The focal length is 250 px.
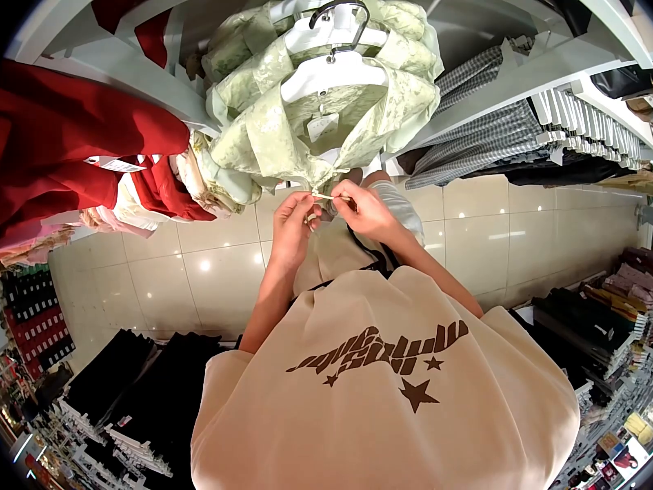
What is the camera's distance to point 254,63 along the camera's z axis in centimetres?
26.6

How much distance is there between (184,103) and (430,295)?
1.557ft

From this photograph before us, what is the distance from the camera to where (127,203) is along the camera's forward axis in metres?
0.57

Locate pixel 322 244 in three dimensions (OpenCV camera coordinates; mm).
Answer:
(-8, -2, 533)

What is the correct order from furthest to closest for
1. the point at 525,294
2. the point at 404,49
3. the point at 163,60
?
the point at 525,294 > the point at 404,49 > the point at 163,60

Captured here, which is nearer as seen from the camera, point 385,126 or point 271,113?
point 271,113

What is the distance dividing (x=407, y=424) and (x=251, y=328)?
1.158 feet

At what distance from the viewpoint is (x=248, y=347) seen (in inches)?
17.21

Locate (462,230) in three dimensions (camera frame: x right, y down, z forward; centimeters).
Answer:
(89.2, -10.1, 149.0)

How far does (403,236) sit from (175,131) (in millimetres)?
394

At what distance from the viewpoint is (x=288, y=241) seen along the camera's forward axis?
0.43 m

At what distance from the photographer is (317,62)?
218mm

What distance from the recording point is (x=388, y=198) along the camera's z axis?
29.51 inches

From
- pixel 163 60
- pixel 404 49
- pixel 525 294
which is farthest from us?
pixel 525 294

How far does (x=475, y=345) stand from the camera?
0.24 m

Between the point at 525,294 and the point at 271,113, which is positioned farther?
the point at 525,294

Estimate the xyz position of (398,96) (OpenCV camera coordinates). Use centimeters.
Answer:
(10.0, -21.4, 30.7)

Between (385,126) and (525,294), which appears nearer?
(385,126)

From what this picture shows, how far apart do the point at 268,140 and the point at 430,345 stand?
1.101 feet

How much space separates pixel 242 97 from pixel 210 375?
45.2 centimetres

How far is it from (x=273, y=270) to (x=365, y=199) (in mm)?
202

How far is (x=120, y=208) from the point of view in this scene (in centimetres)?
56.9

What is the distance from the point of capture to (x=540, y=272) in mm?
1765
